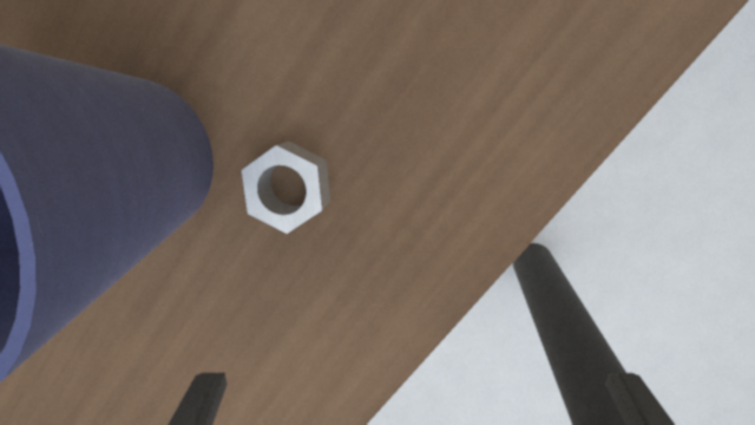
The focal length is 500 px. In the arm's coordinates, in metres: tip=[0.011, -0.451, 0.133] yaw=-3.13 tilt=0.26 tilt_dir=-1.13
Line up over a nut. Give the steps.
Nut: pixel (266, 196)
Where the gripper would land: (425, 276)
Gap right in the picture: about -0.055 m
Gap up in the picture: about 0.030 m
Picture right, in the arm's axes = (cos(yaw), sin(yaw)) = (cos(-3.13), sin(-3.13)) = (-1.000, -0.012)
Picture up, in the arm's axes = (-sin(yaw), cos(yaw)) = (0.012, -1.000)
Move = gap right * picture right + gap up * picture up = -0.055 * (-1.000, -0.012) + 0.030 * (0.012, -1.000) = (0.055, -0.029) m
Target = tip + move = (0.011, -0.451) + (0.055, -0.029) = (0.066, -0.480) m
Distance to move = sqrt(0.055^2 + (-0.029)^2) = 0.062 m
Lined up to begin with (within 0.02 m)? 0.062 >= 0.02, so no
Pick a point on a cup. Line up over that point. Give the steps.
Cup: pixel (84, 188)
Where the gripper would land: (425, 276)
Gap right in the picture: about -0.067 m
Gap up in the picture: about 0.047 m
Picture right, in the arm's axes = (cos(yaw), sin(yaw)) = (cos(-3.13), sin(-3.13)) = (-1.000, -0.012)
Picture up, in the arm's axes = (-sin(yaw), cos(yaw)) = (0.012, -1.000)
Move = gap right * picture right + gap up * picture up = -0.067 * (-1.000, -0.012) + 0.047 * (0.012, -1.000) = (0.068, -0.046) m
Target = tip + move = (0.011, -0.451) + (0.068, -0.046) = (0.079, -0.497) m
Distance to move = sqrt(0.068^2 + (-0.046)^2) = 0.082 m
Lined up to begin with (within 0.02 m)? 0.082 >= 0.02, so no
